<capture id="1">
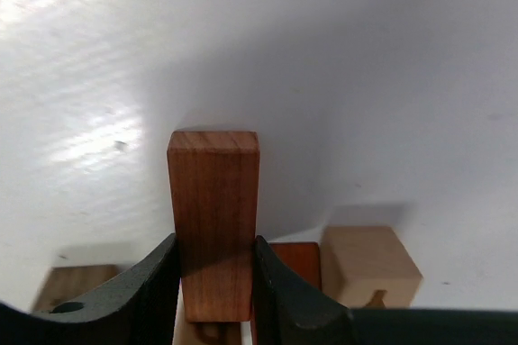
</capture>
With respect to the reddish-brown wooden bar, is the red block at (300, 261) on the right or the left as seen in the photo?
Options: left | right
right
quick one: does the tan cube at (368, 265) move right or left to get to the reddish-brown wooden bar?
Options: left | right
left
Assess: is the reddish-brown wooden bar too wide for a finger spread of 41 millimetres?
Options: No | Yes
No
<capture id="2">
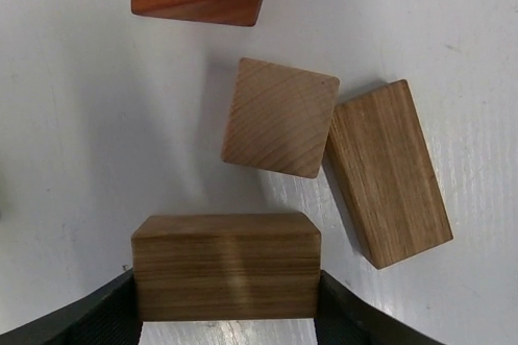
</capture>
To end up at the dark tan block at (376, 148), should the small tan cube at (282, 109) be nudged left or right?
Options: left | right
right
